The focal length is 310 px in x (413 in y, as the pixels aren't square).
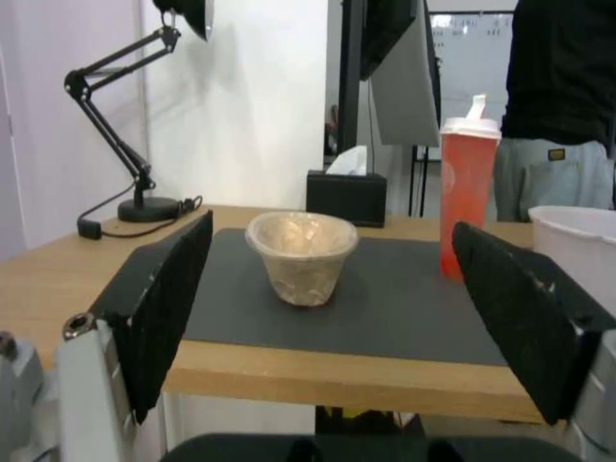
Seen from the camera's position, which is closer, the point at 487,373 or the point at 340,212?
the point at 487,373

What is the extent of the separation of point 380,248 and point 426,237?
15.2 centimetres

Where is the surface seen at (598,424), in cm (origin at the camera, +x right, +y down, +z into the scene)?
(6.8, 3.4, 7.2)

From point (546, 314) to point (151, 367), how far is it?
10.8 cm

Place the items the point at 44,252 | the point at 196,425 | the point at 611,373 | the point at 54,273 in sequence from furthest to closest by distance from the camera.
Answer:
the point at 196,425 > the point at 44,252 > the point at 54,273 > the point at 611,373

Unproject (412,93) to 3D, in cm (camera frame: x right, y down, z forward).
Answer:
(61.0, -59.8, 177.6)

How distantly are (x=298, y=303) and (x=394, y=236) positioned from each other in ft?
1.24

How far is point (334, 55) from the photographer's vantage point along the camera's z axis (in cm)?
269.0

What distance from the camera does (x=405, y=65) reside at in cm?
174.5

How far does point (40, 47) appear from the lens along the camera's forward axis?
2.850 ft

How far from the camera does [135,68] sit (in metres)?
0.74

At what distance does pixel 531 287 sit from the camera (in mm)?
87

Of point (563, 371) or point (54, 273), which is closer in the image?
point (563, 371)

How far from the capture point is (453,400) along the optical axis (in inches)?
11.43

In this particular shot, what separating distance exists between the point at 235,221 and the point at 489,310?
0.72 metres

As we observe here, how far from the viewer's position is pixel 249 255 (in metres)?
0.57

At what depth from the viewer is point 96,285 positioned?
0.45m

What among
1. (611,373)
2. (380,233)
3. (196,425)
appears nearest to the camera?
(611,373)

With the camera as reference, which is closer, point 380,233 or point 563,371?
point 563,371

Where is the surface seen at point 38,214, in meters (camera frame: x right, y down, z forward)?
(-0.826, -0.040, 0.945)

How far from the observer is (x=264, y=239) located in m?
0.45

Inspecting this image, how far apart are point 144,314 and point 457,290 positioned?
1.538ft

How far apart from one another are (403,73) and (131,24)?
1.42 m
